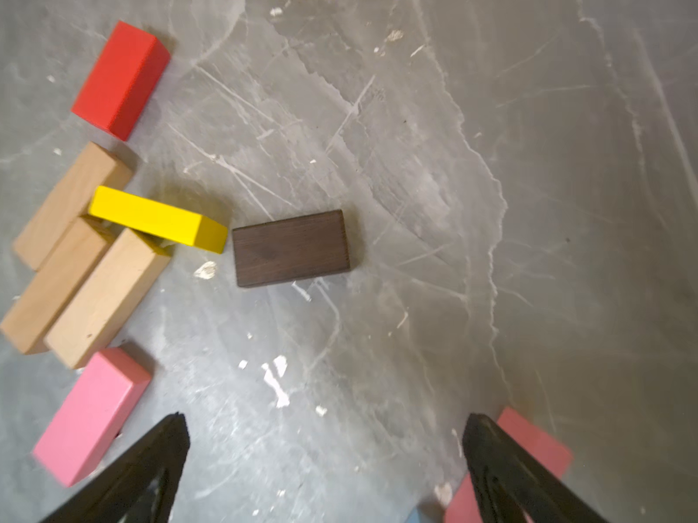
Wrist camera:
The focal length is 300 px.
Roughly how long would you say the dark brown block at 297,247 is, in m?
I'd say 0.060 m.
